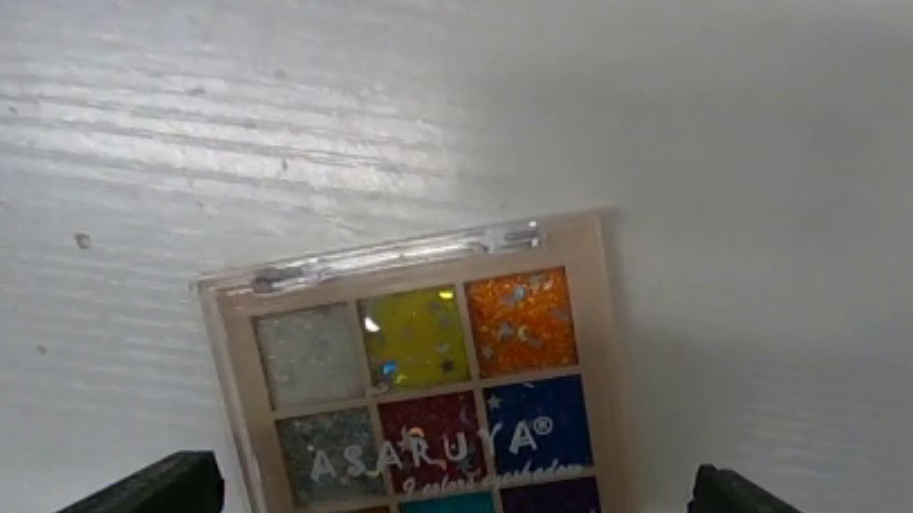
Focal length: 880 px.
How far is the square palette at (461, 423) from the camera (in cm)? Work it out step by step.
Real size ≈ 7.2 cm
Opposite edges: (240, 455), (617, 402)
Size in pixels = √((617 - 240)² + (455 - 402)²) = 381 px
Distance = focal length · real size / size in pixels = 880 · 7.2 / 381 = 16.6 cm
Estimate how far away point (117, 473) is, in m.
0.172
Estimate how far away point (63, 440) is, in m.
0.171
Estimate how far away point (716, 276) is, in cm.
15.7
